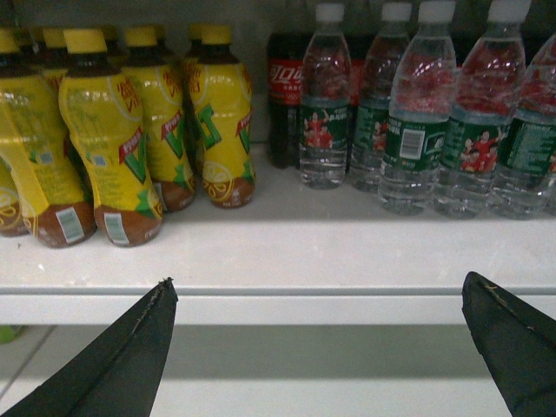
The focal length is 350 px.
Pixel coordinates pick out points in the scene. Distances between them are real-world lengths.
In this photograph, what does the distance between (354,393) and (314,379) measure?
2.33 inches

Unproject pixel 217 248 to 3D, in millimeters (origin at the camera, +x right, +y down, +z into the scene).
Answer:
(-71, 33, 367)

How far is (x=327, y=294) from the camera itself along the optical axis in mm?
321

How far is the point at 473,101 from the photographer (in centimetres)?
35.0

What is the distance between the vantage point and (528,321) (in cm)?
7.7

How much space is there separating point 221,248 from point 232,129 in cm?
13.1

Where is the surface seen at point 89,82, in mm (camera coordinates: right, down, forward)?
(-162, -112, 284)

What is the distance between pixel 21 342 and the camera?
56.1cm

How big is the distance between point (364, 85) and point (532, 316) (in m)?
0.390

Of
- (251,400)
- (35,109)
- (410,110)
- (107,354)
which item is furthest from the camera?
(251,400)

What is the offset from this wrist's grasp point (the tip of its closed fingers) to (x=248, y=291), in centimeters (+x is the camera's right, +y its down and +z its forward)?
(-4.3, 4.6, 22.0)

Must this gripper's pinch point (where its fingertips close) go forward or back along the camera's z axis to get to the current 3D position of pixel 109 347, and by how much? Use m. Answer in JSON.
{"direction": "back", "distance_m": 0.029}

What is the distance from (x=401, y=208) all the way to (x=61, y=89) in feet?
1.208

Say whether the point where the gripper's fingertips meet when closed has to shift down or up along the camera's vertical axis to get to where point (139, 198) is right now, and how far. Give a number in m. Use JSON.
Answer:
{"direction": "up", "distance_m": 0.042}

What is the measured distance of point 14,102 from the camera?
29.1cm

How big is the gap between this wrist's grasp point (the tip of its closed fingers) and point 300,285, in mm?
224

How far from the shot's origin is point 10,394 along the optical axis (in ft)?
1.612

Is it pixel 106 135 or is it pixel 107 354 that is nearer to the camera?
pixel 107 354

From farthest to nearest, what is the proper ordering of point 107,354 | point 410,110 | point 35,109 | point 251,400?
point 251,400 → point 410,110 → point 35,109 → point 107,354

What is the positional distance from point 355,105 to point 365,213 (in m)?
0.142

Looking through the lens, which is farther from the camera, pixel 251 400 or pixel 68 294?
pixel 251 400

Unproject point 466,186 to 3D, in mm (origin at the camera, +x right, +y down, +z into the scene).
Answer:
(206, -35, 391)

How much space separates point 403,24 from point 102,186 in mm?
364

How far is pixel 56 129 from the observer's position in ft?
1.046

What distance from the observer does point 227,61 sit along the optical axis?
1.172ft

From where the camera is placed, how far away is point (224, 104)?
364mm

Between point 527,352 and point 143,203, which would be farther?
point 143,203
